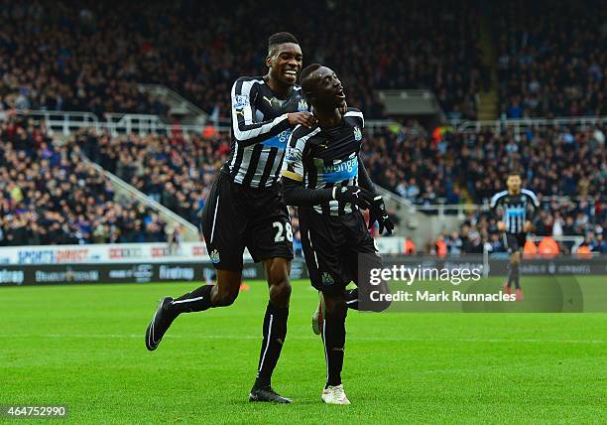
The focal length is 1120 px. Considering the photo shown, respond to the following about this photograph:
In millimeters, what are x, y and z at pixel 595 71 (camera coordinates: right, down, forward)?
(12250, -5886, 46844)

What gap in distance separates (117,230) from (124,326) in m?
17.2

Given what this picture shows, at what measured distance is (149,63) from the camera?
44.8m

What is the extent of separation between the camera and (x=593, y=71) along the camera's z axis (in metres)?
46.9

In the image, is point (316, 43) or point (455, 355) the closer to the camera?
point (455, 355)

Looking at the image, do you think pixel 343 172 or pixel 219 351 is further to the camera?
pixel 219 351

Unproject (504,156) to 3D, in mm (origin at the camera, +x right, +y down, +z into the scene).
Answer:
(7575, -2113, 42125)

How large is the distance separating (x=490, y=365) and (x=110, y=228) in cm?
2414

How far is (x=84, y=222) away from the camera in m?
33.5

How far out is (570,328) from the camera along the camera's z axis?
15.6m

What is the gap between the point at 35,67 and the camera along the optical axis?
131ft

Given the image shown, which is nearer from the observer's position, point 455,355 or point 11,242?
point 455,355

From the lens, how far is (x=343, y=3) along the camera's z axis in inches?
1977

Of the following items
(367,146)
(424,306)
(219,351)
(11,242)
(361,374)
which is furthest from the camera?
(367,146)

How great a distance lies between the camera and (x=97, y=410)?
807cm

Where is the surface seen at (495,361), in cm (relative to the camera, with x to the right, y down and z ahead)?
(193, 150, 1124)

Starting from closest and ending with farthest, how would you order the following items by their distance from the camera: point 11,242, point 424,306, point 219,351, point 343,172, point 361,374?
point 343,172 < point 361,374 < point 219,351 < point 424,306 < point 11,242

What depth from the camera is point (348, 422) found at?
24.1 feet

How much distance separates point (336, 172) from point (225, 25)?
1600 inches

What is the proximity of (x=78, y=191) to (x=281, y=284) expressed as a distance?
26.3m

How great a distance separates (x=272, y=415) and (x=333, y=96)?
94.6 inches

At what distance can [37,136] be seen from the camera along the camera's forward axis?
35.5 metres

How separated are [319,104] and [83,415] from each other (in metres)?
2.86
